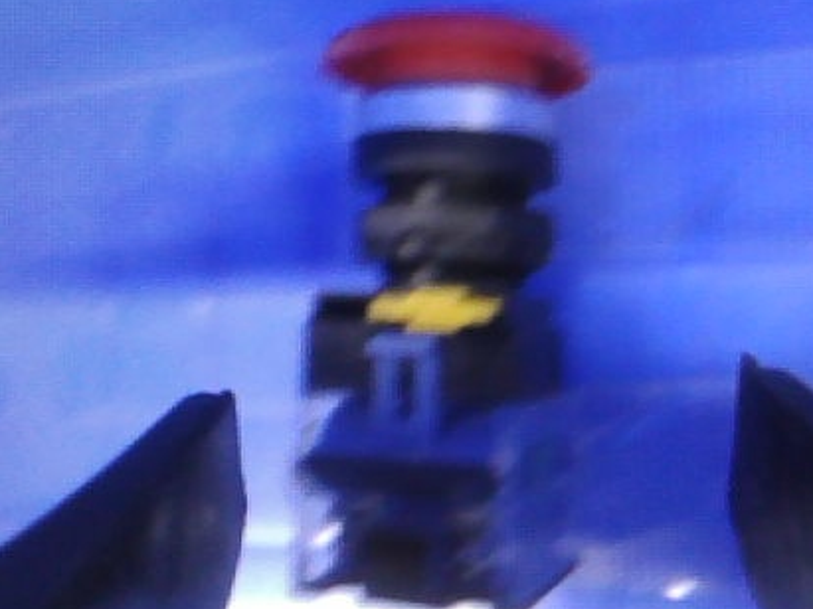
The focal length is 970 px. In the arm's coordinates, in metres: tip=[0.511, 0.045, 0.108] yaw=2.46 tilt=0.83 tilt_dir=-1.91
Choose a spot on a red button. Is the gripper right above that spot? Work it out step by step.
Red button: pixel (422, 46)
Where the gripper would land: (503, 458)
Gap right in the image ≈ -0.005 m
Gap up in the image ≈ 0.052 m
Image right, in the arm's axes = (cos(yaw), sin(yaw)) = (cos(2.46), sin(2.46)) = (-0.777, 0.630)
Image up, in the arm's axes = (-sin(yaw), cos(yaw)) = (-0.630, -0.777)
Move = gap right * image right + gap up * image up = -0.005 * (-0.777, 0.630) + 0.052 * (-0.630, -0.777) = (-0.029, -0.044) m
New position = tip + move = (0.511, 0.045) + (-0.029, -0.044) = (0.482, 0.001) m
Length of the move = sqrt((-0.029)^2 + (-0.044)^2) = 0.053 m
Lined up (within 0.02 m)? 0.053 >= 0.02, so no
